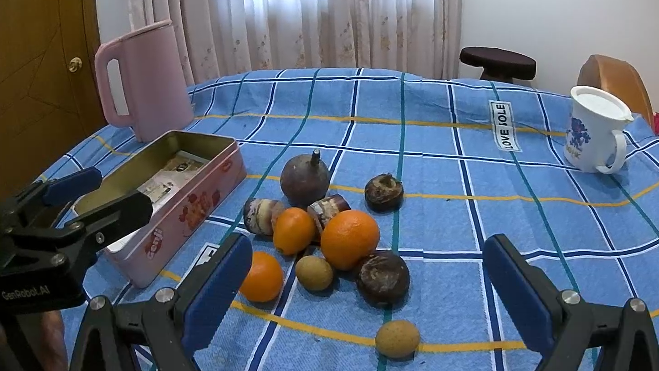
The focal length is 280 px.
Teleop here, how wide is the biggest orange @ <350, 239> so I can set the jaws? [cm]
4.6
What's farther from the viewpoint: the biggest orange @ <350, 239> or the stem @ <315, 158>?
stem
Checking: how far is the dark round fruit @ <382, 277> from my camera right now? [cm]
17.7
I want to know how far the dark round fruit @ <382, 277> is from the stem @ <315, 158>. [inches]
4.9
